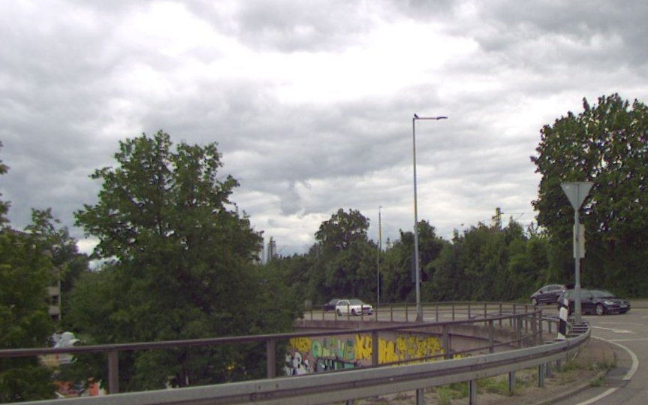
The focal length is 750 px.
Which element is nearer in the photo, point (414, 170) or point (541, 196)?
point (414, 170)

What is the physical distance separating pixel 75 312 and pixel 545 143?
47.2m

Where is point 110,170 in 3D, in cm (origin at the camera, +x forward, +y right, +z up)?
(2951, -829, 117)

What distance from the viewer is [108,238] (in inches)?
1178

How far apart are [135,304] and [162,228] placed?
13.7 ft

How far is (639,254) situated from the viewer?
5801 centimetres

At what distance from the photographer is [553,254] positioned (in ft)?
214

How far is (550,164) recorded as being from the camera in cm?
6111

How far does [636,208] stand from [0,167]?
43.6m

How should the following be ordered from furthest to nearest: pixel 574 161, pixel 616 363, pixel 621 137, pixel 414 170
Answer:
pixel 574 161 → pixel 621 137 → pixel 414 170 → pixel 616 363

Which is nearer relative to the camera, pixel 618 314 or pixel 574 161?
pixel 618 314

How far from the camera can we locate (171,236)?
104ft

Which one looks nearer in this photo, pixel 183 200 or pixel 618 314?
pixel 183 200

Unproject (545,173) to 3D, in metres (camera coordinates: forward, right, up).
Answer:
(62.88, 18.64, 2.23)

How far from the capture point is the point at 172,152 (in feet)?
103

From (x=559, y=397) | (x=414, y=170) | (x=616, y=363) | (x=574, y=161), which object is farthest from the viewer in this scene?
(x=574, y=161)

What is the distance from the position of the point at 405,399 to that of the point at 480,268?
65311 mm

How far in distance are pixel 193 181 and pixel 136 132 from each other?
2.75 meters

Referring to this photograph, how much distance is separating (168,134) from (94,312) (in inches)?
296

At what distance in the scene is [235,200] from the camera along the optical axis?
29307 millimetres

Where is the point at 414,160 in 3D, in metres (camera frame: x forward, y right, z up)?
(41.83, 5.03, 2.18)

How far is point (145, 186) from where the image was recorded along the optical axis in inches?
1149

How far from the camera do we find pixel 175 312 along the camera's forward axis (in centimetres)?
2652
